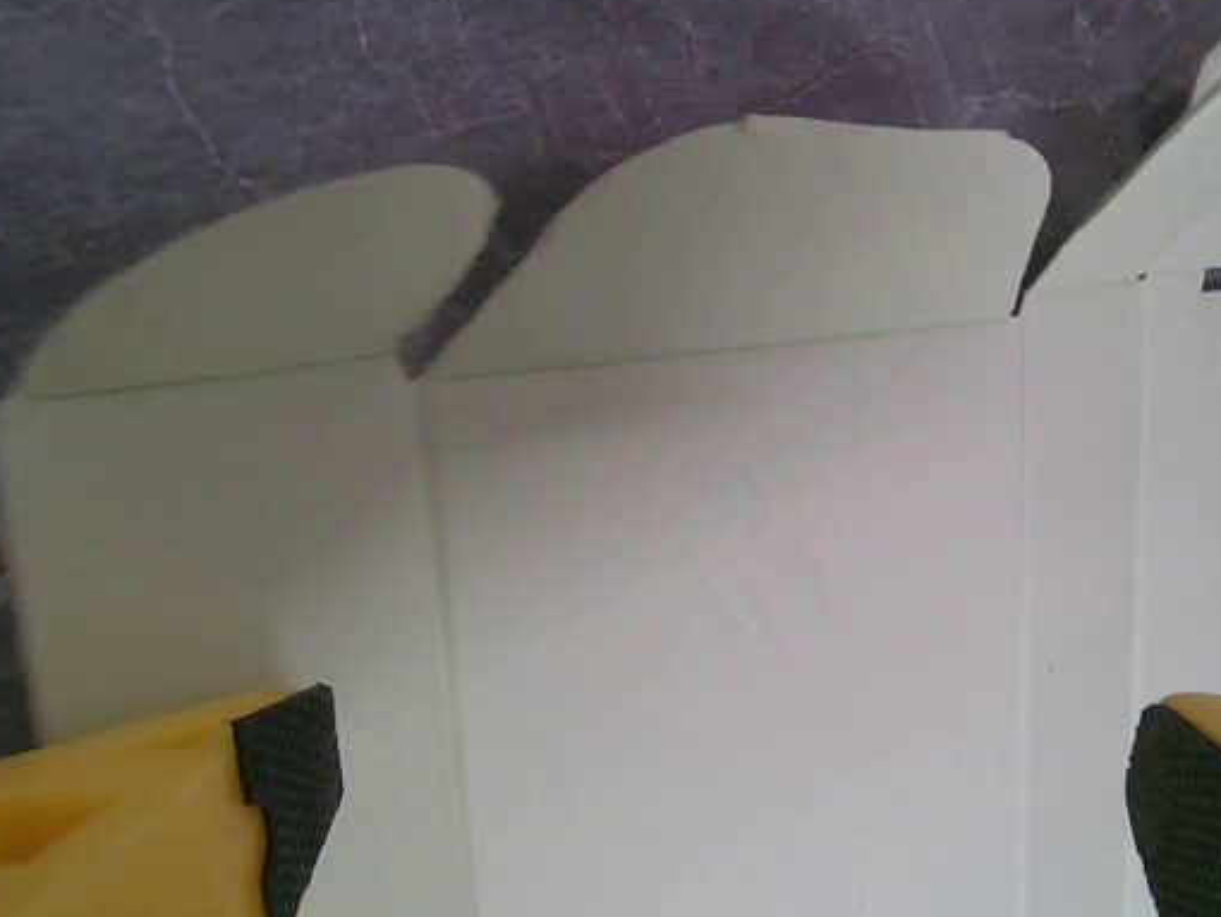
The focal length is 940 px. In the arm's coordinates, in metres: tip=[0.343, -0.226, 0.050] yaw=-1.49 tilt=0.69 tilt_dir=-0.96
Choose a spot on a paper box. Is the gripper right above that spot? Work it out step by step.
Paper box: pixel (745, 606)
Spot straight below the gripper: (573, 624)
Error right in the image ≈ 0.028 m
Error up in the image ≈ -0.003 m
Image right, in the arm's axes = (cos(yaw), sin(yaw)) = (cos(-1.49), sin(-1.49)) = (0.081, -0.997)
Image up, in the arm's axes = (-sin(yaw), cos(yaw)) = (0.997, 0.081)
Move = error right × image right + error up × image up = 0.028 × (0.081, -0.997) + (-0.003) × (0.997, 0.081) = (-0.001, -0.028) m
Target = tip + move = (0.343, -0.226) + (-0.001, -0.028) = (0.342, -0.254) m
Length of the move = √((-0.001)² + (-0.028)²) = 0.028 m
Lined up (within 0.02 m)? 0.028 ≥ 0.02, so no
